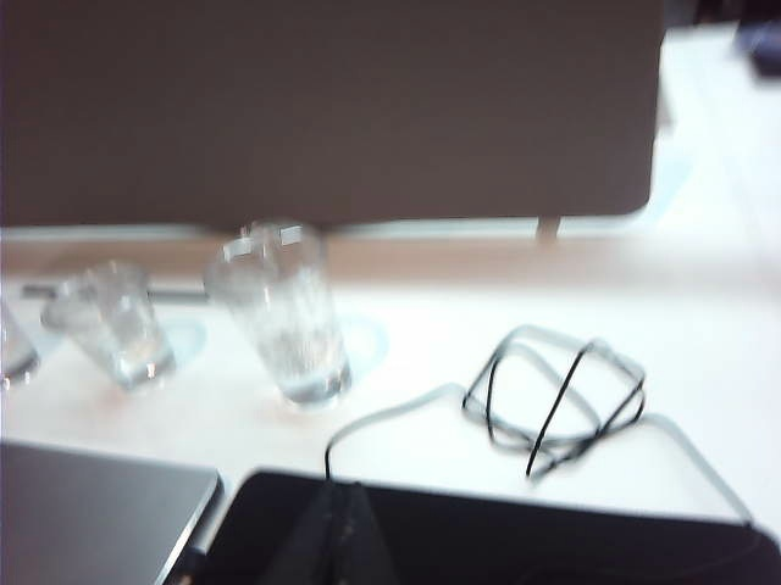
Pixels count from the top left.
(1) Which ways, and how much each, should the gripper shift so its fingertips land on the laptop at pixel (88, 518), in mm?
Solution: 228 left, 284 down and 200 forward
